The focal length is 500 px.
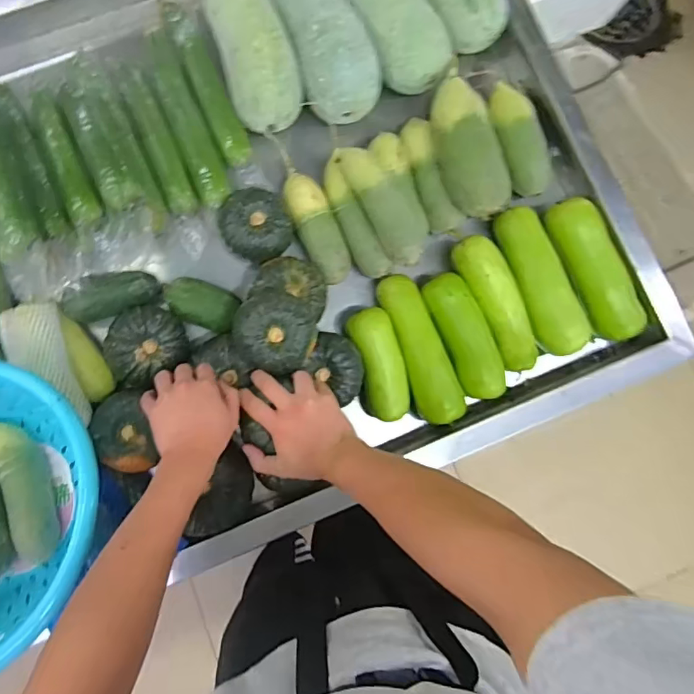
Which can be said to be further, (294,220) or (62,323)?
(294,220)

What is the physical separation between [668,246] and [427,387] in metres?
0.817

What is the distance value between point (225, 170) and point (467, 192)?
1.133 ft

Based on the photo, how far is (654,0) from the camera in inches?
77.03

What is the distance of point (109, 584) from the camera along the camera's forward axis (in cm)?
38.4

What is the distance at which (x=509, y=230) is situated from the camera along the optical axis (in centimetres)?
77.2

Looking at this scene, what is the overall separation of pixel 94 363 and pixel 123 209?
213 mm

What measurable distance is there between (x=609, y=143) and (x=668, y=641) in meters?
1.219

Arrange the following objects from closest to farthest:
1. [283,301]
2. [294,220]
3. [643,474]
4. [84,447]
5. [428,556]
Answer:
[428,556] < [84,447] < [283,301] < [294,220] < [643,474]

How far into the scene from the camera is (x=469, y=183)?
2.357 feet

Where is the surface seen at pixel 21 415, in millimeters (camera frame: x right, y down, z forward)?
(-413, 87, 579)

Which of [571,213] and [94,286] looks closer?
[94,286]

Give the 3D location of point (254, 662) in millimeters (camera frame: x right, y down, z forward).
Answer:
(-102, 329, 545)

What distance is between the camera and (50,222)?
593 mm

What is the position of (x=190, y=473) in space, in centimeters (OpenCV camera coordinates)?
(-16.2, 12.7, 49.9)

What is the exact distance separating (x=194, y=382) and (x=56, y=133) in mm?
403

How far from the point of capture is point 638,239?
0.787 metres

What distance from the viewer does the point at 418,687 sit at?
1.439ft

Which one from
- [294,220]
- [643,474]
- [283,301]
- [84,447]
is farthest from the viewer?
[643,474]

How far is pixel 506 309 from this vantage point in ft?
2.495

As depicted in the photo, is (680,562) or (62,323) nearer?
(62,323)

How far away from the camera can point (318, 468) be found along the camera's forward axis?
1.860 feet

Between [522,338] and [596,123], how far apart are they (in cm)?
75.7
